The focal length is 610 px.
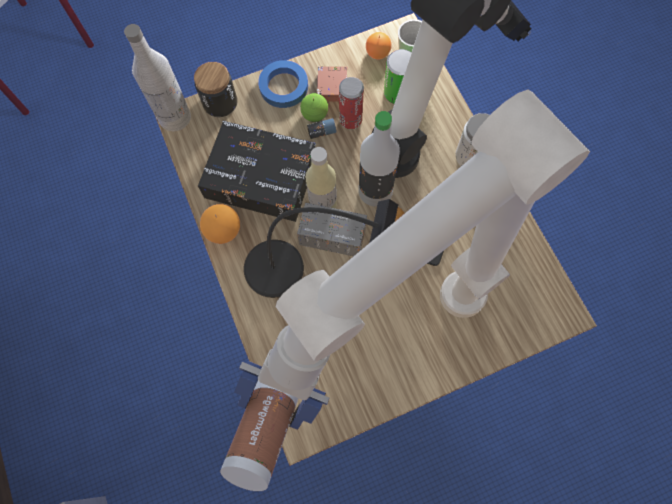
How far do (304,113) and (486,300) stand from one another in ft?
1.884

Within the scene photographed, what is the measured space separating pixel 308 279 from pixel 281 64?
0.896m

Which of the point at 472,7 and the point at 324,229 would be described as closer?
the point at 472,7

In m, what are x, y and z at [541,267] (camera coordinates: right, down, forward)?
(0.435, 0.033, 1.289)

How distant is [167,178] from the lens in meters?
2.290

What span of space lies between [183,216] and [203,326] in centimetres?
42.4

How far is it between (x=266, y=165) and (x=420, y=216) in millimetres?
756

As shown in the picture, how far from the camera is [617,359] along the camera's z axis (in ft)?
6.706

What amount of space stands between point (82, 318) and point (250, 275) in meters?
1.113

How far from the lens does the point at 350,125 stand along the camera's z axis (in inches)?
54.48

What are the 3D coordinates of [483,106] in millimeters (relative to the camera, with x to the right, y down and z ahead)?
(574, -566, 2371)

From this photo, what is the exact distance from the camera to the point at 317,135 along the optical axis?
4.521ft

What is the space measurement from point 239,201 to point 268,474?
0.642 metres

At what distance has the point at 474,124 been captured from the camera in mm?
1257

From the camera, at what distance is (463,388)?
202.0 cm

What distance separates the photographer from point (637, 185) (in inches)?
88.65

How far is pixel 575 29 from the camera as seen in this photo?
2483 mm

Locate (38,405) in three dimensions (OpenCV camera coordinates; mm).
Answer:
(-989, 510, 2022)

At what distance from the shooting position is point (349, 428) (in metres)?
1.187
